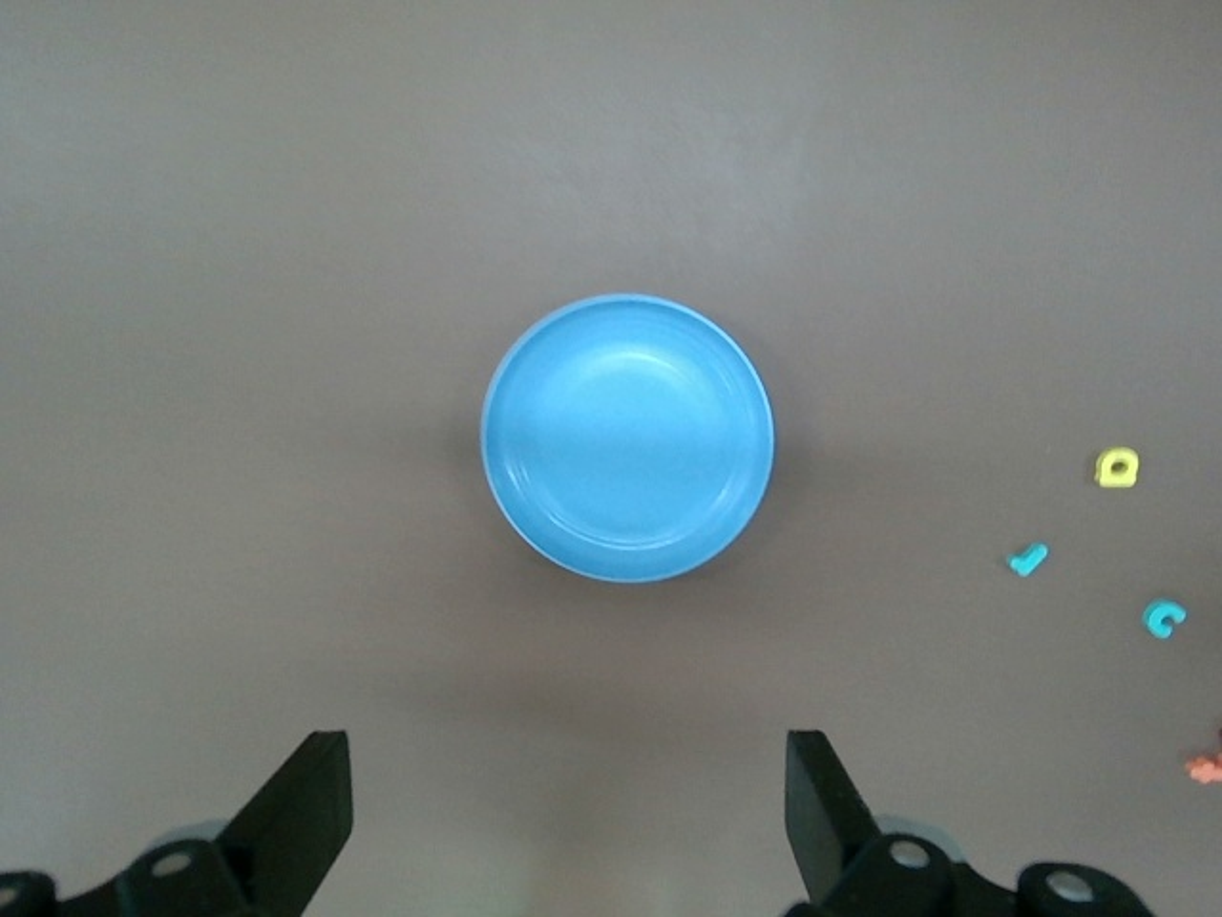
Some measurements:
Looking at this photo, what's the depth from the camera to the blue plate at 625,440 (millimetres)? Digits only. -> 518
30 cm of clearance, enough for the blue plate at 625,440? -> yes
